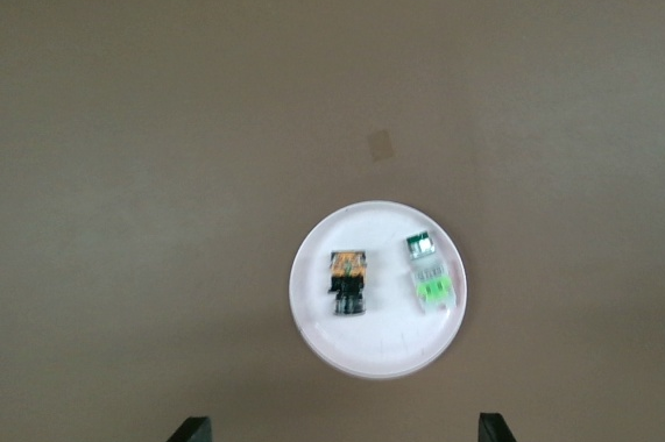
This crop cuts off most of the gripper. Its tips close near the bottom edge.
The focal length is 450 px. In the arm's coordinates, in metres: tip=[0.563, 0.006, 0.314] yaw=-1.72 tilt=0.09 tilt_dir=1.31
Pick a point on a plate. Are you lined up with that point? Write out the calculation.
Plate: pixel (379, 364)
Spot straight below the gripper: (395, 289)
Gap right in the image ≈ -0.019 m
Gap up in the image ≈ -0.082 m
Image right, in the arm's axes = (cos(yaw), sin(yaw)) = (cos(-1.72), sin(-1.72)) = (-0.149, -0.989)
Image up, in the arm's axes = (-sin(yaw), cos(yaw)) = (0.989, -0.149)
Move = gap right × image right + gap up × image up = -0.019 × (-0.149, -0.989) + (-0.082) × (0.989, -0.149) = (-0.078, 0.031) m
Target = tip + move = (0.563, 0.006) + (-0.078, 0.031) = (0.485, 0.037) m
Distance to move = √((-0.078)² + 0.031²) = 0.084 m
Lined up (within 0.02 m)? 0.084 ≥ 0.02, so no
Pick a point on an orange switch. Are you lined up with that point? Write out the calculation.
Orange switch: pixel (348, 282)
Spot straight below the gripper: (395, 289)
Gap right in the image ≈ -0.047 m
Gap up in the image ≈ 0.012 m
Image right, in the arm's axes = (cos(yaw), sin(yaw)) = (cos(-1.72), sin(-1.72)) = (-0.149, -0.989)
Image up, in the arm's axes = (-sin(yaw), cos(yaw)) = (0.989, -0.149)
Move = gap right × image right + gap up × image up = -0.047 × (-0.149, -0.989) + 0.012 × (0.989, -0.149) = (0.019, 0.045) m
Target = tip + move = (0.563, 0.006) + (0.019, 0.045) = (0.582, 0.051) m
Distance to move = √(0.019² + 0.045²) = 0.049 m
Lined up (within 0.02 m)? 0.049 ≥ 0.02, so no
